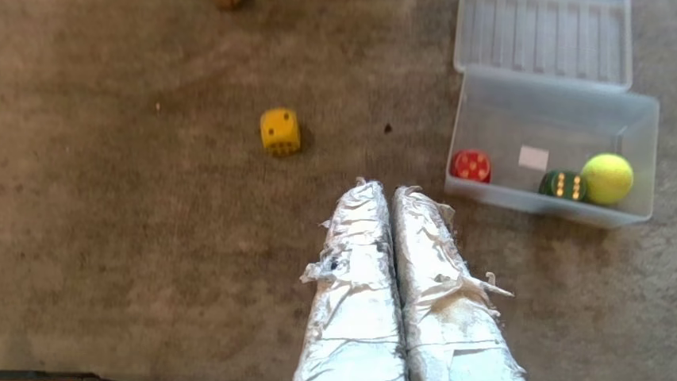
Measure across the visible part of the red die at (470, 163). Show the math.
Physical size ≈ 5.3 cm
Edges: (451, 160), (490, 168)
Size in pixels = √((490 − 451)² + (168 − 160)²) = 40 px
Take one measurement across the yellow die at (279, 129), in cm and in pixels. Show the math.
Physical size ≈ 6.3 cm
Edges: (277, 109), (283, 154)
Size in pixels = √((283 − 277)² + (154 − 109)²) = 45 px
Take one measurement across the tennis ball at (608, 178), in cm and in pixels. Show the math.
Physical size ≈ 5.8 cm
Edges: (587, 184), (633, 172)
Size in pixels = √((633 − 587)² + (184 − 172)²) = 48 px
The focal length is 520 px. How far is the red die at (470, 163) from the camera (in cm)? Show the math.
Depth = focal length × physical size / size in pixels = 520 × 5.3 / 40 = 68.9 cm
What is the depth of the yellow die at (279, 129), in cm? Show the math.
Depth = focal length × physical size / size in pixels = 520 × 6.3 / 45 = 72.8 cm
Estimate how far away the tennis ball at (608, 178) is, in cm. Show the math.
Depth = focal length × physical size / size in pixels = 520 × 5.8 / 48 = 62.8 cm
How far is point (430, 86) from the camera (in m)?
0.773
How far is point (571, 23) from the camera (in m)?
0.800
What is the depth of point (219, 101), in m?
0.773
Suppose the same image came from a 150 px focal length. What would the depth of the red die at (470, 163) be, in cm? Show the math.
Depth = focal length × physical size / size in pixels = 150 × 5.3 / 40 = 19.9 cm
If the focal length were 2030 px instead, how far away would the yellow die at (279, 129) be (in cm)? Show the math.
Depth = focal length × physical size / size in pixels = 2030 × 6.3 / 45 = 284.2 cm
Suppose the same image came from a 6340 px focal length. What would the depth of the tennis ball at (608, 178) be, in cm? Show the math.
Depth = focal length × physical size / size in pixels = 6340 × 5.8 / 48 = 766.1 cm
